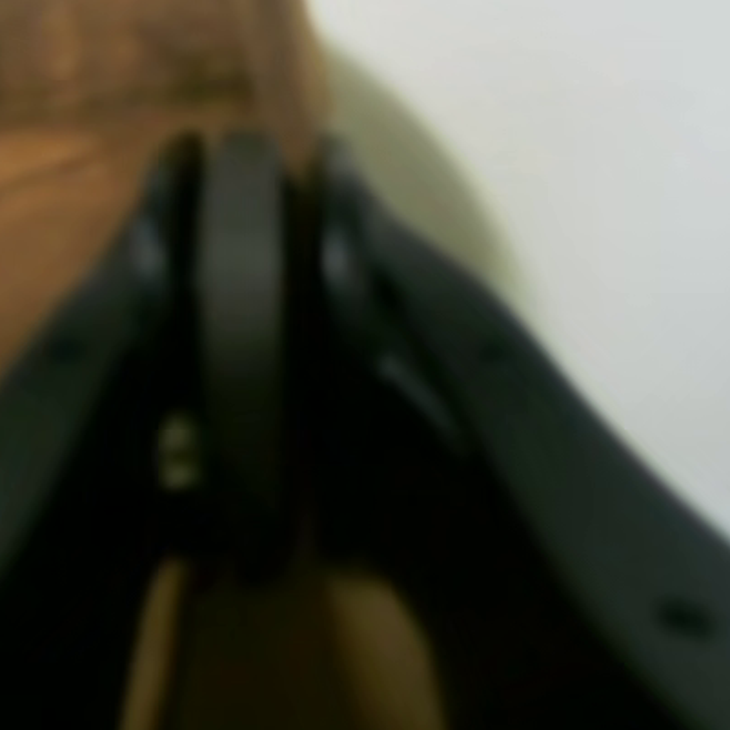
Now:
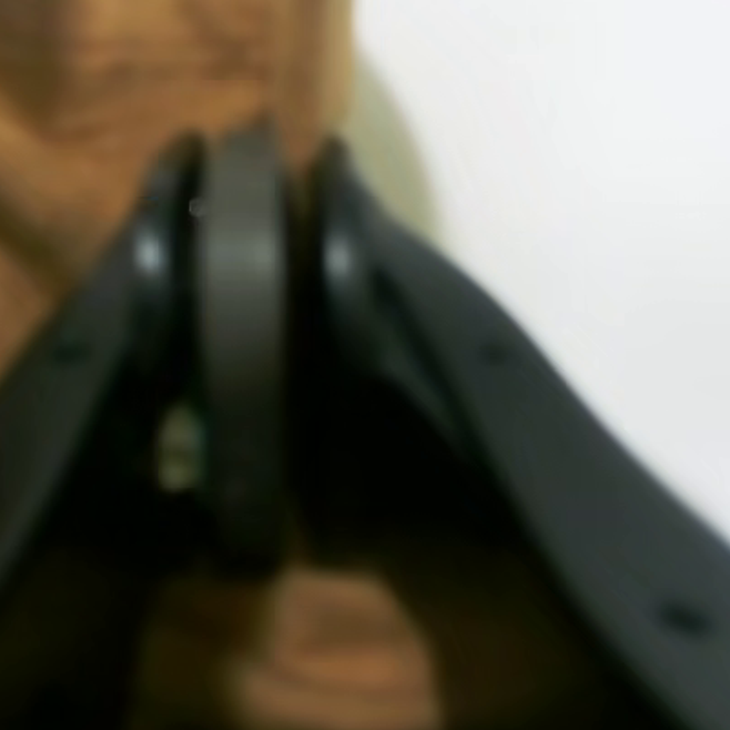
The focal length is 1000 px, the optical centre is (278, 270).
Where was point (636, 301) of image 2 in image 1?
hidden
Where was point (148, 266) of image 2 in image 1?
on the gripper
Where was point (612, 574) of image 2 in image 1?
on the gripper
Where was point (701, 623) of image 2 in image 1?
on the gripper
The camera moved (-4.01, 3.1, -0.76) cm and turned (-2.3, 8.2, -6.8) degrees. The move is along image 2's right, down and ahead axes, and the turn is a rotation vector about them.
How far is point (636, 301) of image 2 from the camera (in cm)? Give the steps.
In image 1: hidden, so can't triangulate
Depth ≈ 13.4 cm
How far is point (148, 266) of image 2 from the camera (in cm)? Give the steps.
In image 1: it moves with the camera, so can't triangulate
Depth ≈ 9.3 cm
